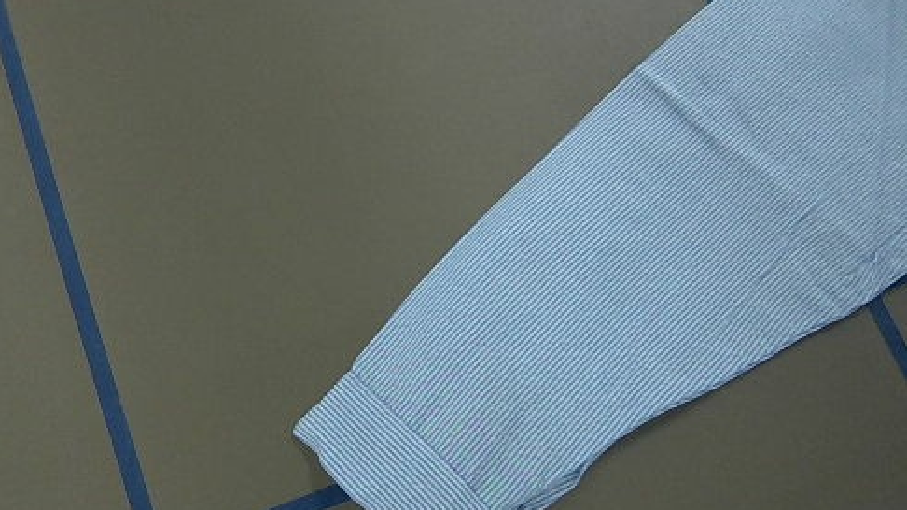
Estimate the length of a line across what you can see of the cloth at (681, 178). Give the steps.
Real span ≈ 17.1 cm
Edge pixels: (613, 91), (805, 334)
Apparent span = √((805 − 613)² + (334 − 91)²) = 310 px
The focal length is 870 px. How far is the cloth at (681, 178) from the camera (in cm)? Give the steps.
Depth = focal length × real span / apparent span = 870 × 17.1 / 310 = 48.0 cm
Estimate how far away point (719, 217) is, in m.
0.482
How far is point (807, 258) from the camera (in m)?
0.477
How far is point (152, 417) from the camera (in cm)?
44.5
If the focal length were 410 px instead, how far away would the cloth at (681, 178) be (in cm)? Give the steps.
Depth = focal length × real span / apparent span = 410 × 17.1 / 310 = 22.6 cm
